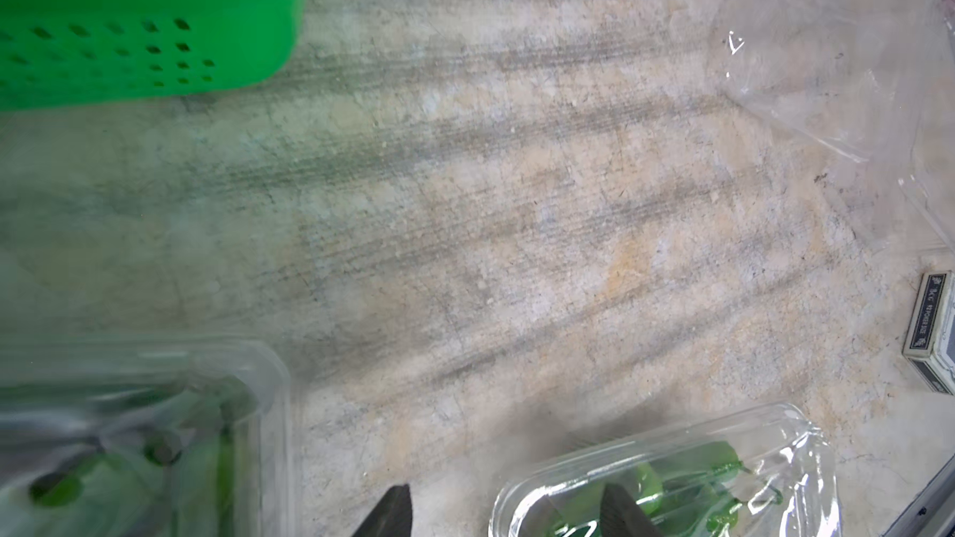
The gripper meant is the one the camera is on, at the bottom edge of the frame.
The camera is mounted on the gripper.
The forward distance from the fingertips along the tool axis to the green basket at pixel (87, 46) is 0.06 m.
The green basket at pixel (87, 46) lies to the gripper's left.
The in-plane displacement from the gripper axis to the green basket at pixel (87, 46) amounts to 0.12 m to the left and 0.10 m up.
